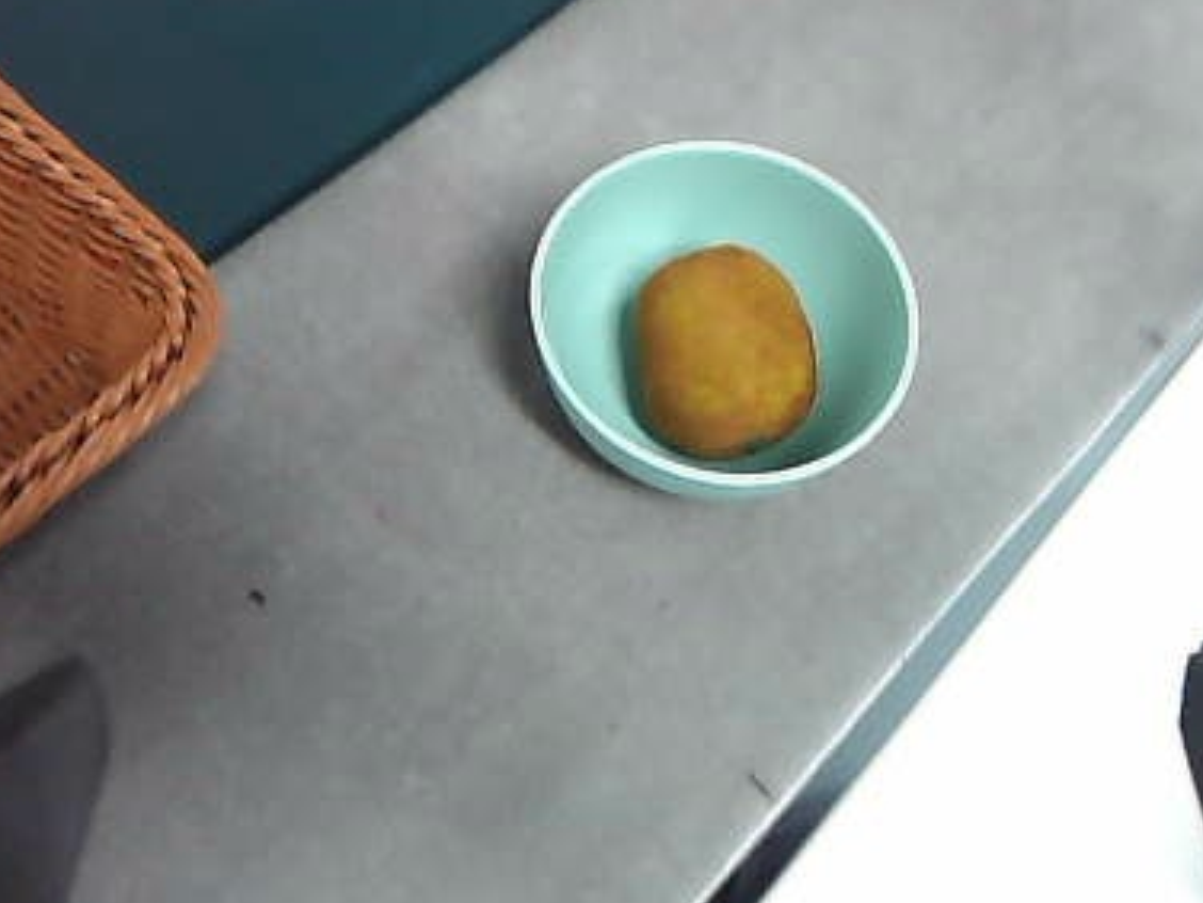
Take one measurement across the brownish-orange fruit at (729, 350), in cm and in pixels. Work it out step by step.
Physical size ≈ 5.6 cm
Opposite edges: (637, 360), (815, 342)
Size in pixels = √((815 - 637)² + (360 - 342)²) = 179 px
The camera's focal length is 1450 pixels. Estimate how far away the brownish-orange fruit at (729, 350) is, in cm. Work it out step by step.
Depth = focal length × physical size / size in pixels = 1450 × 5.6 / 179 = 45.4 cm
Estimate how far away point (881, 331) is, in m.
0.460
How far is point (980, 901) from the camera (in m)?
0.420
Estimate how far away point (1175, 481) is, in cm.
49.5
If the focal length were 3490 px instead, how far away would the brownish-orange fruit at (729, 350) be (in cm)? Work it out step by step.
Depth = focal length × physical size / size in pixels = 3490 × 5.6 / 179 = 109.2 cm
